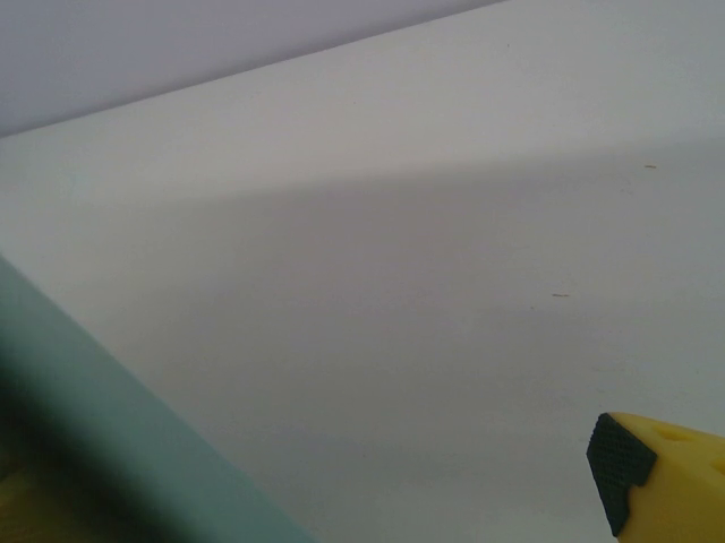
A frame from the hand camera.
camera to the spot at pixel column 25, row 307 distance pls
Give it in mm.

Approx. 388 millimetres

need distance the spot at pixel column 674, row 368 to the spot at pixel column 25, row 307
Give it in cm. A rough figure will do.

Approx. 48 centimetres

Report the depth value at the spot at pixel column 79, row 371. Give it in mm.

Approx. 316 millimetres

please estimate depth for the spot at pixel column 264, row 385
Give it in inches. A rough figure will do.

Approx. 10 inches

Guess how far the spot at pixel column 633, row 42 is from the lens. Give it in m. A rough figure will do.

Approx. 0.32 metres

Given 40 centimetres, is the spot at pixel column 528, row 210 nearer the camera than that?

Yes

